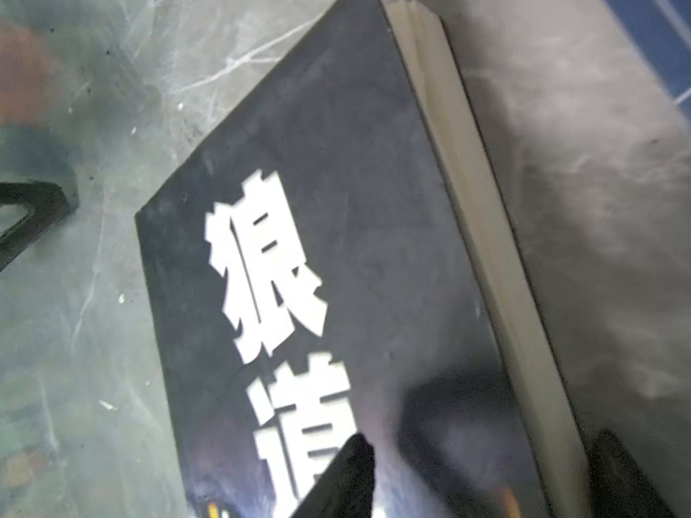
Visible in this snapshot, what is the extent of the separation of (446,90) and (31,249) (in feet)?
0.84

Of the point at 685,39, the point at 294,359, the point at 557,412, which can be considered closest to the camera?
the point at 685,39

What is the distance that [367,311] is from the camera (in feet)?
0.33

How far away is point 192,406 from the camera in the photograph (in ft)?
0.54

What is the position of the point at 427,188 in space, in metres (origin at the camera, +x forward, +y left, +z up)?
(0.084, -0.016, 0.013)

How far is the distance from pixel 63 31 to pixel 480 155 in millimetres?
221

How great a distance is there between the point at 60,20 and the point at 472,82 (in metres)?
0.22

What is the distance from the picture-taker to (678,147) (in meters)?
0.07

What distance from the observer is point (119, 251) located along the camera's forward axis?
215mm

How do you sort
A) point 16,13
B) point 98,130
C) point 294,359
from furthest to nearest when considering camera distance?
1. point 16,13
2. point 98,130
3. point 294,359

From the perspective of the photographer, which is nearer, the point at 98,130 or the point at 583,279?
the point at 583,279

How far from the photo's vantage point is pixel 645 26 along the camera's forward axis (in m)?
0.07

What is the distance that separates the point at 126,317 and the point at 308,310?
0.410ft

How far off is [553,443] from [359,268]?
0.169 ft

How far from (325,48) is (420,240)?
0.157ft

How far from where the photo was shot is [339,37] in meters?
0.10

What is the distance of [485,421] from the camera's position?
0.08m

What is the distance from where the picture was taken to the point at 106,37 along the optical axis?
0.21m

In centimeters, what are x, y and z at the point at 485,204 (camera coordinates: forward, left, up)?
(8.7, -2.9, 1.0)

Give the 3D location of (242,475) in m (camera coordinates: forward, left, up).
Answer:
(0.146, 0.026, -0.056)

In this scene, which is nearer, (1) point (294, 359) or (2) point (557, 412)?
(2) point (557, 412)

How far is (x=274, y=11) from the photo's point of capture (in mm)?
137
